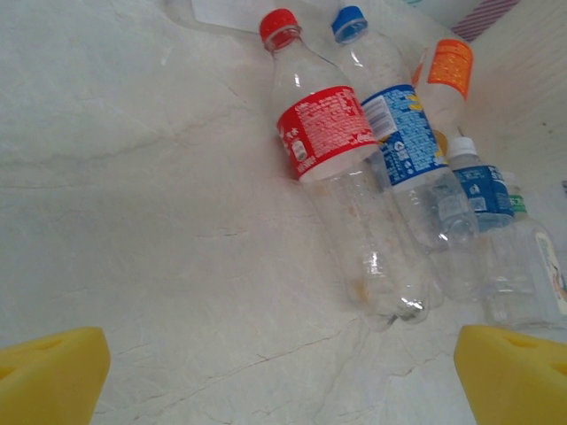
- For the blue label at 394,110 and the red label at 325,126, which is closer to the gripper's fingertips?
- the red label
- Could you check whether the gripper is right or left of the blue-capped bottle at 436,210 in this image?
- left
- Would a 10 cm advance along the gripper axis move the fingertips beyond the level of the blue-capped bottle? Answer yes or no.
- no
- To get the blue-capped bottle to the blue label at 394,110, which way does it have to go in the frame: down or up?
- up
